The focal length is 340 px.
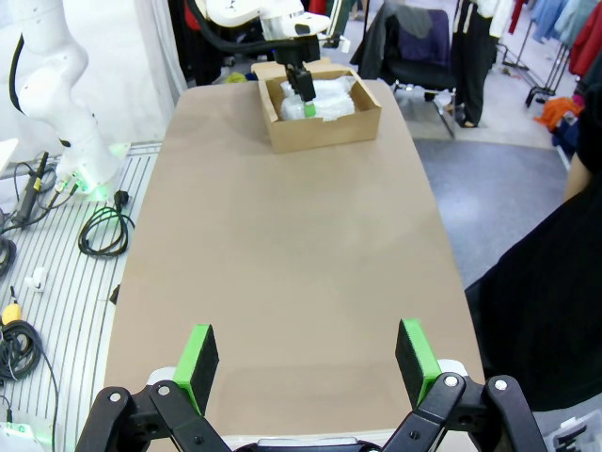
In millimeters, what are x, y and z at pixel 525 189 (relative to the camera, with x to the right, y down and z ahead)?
(1482, -286, 1936)

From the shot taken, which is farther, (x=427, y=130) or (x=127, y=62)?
(x=427, y=130)

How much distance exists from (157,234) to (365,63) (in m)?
2.00

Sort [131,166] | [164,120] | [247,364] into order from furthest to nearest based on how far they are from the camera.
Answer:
1. [164,120]
2. [131,166]
3. [247,364]

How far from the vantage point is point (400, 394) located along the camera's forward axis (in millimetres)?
444

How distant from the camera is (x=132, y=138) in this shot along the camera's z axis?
1958 millimetres

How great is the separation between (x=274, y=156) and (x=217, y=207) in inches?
6.86

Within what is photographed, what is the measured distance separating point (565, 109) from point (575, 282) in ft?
9.31

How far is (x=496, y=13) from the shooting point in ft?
5.04

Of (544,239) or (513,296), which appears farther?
(513,296)

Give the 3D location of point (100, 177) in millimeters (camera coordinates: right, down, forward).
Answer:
(-561, -154, 834)

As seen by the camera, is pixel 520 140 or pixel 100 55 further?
pixel 520 140

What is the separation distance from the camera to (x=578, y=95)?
2292 mm

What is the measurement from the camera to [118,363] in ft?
1.52

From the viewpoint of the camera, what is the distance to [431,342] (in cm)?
48.9

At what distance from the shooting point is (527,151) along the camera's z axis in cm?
218.0

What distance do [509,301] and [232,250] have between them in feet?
1.71

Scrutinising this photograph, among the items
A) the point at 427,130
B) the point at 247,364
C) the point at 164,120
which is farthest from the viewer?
the point at 427,130

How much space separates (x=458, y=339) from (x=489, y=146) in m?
2.16

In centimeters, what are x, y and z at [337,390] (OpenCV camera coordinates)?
(5.0, 22.3, 45.1)

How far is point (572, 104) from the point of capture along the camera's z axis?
7.125ft

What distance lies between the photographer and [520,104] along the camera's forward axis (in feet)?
8.41

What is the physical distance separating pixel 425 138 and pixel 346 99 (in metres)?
1.68
